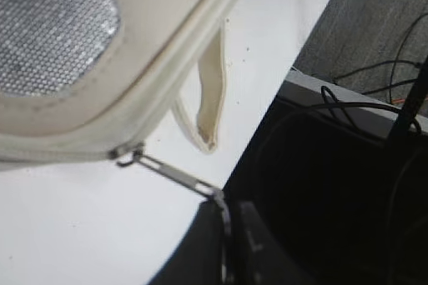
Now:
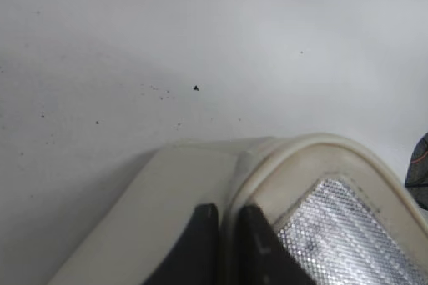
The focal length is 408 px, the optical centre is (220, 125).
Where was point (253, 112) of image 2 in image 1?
out of view
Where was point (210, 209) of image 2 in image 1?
on the gripper
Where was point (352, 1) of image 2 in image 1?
out of view
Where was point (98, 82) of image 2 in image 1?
out of view
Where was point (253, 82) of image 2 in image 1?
out of view
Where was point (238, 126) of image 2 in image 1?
out of view
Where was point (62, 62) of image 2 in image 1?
out of view
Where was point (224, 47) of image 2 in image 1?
out of view
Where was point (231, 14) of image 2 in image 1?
out of view
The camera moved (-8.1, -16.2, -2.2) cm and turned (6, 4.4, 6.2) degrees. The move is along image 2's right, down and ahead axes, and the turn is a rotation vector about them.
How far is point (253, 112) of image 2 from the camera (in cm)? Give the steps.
In image 1: out of view, so can't triangulate
Estimated depth ≈ 26.5 cm
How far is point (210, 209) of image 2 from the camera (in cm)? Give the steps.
In image 1: it moves with the camera, so can't triangulate
Estimated depth ≈ 11.2 cm
